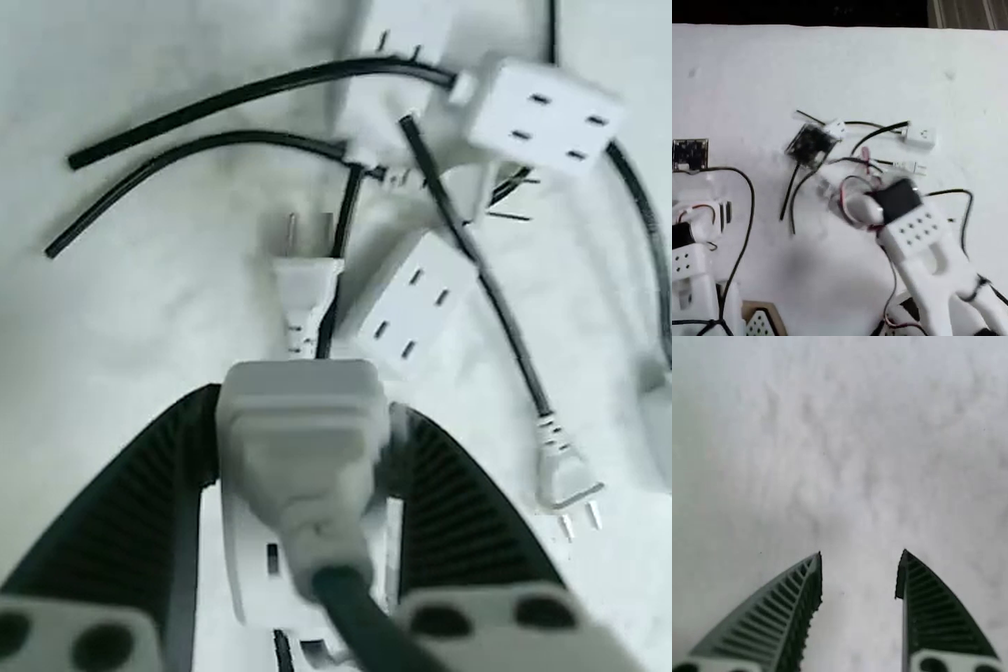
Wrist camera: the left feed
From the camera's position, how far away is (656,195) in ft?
0.84

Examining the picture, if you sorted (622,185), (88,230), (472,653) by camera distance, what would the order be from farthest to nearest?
(622,185) → (88,230) → (472,653)

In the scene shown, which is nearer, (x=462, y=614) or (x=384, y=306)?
(x=462, y=614)

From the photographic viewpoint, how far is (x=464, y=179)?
0.735 ft

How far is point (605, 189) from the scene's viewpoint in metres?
0.25

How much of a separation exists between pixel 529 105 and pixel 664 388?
0.397 ft

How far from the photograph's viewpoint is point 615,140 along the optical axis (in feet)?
0.82

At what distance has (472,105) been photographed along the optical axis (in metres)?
0.21

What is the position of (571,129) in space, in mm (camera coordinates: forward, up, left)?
(216, 69, -78)

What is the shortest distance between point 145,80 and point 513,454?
18.9 centimetres

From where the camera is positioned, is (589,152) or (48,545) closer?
(48,545)

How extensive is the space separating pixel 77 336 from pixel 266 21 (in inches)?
4.91

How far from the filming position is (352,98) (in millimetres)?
208

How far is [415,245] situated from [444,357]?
0.153 ft

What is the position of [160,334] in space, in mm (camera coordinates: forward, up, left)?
(213, 1, 60)

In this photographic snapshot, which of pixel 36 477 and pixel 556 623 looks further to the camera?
pixel 36 477

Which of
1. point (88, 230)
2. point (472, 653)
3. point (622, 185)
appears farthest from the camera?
point (622, 185)

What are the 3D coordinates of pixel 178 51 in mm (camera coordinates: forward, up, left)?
(210, 95, 53)

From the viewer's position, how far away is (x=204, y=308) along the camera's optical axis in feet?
0.71

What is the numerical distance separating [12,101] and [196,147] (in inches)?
2.32

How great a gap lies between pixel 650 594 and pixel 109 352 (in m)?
0.23

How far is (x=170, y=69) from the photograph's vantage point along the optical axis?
0.686 feet

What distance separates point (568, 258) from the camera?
24.9cm
